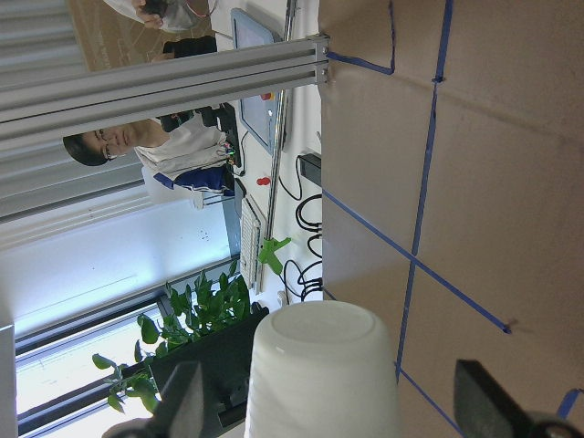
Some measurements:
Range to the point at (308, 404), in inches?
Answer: 5.2
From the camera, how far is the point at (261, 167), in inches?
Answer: 46.3
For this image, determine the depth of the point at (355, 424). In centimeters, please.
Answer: 13.1
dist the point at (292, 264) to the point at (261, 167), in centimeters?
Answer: 28.4
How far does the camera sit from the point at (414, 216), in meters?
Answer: 0.573
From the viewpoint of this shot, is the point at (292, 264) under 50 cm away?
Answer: no
